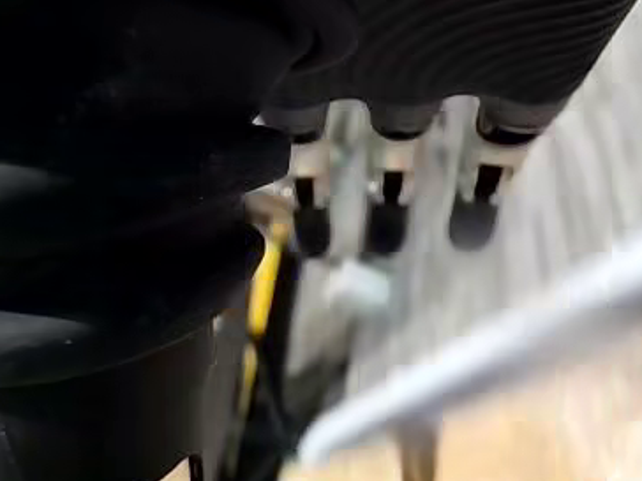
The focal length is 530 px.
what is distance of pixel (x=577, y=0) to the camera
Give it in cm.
7.9cm

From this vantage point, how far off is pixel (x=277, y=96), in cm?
10.4cm

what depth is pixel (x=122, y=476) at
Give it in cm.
6.3cm

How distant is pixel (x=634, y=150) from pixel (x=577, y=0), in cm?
83.7cm

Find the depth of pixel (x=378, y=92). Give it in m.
0.102m

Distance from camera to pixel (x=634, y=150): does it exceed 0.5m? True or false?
true

